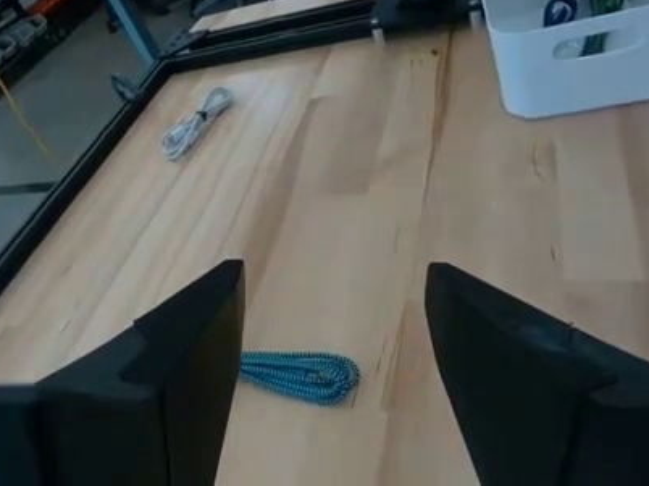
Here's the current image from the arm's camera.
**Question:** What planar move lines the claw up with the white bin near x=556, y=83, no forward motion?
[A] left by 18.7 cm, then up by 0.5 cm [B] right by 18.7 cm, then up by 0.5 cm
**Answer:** B

